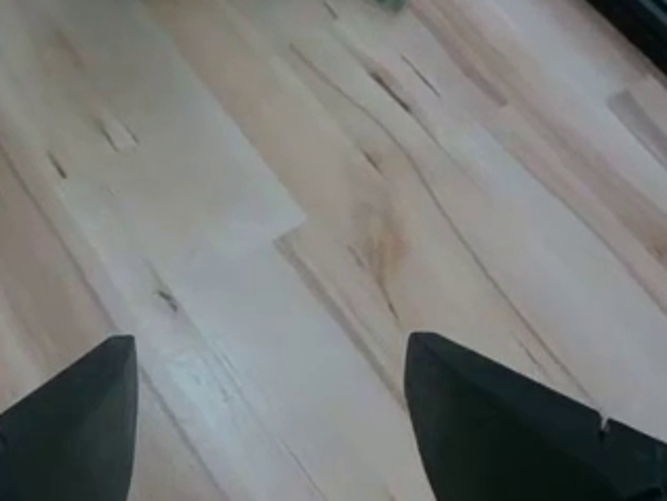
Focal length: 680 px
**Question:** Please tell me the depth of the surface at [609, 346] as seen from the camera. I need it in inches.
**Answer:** 12.5 inches.

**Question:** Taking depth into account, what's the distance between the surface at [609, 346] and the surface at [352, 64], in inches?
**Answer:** 6.9 inches.

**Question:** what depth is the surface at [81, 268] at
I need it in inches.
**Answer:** 10.4 inches.

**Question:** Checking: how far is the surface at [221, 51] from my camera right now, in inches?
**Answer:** 13.0 inches.

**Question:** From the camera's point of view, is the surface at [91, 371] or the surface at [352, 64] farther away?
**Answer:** The surface at [352, 64].

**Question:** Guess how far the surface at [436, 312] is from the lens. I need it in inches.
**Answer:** 11.9 inches.

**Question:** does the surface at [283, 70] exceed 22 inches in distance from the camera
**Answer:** No.

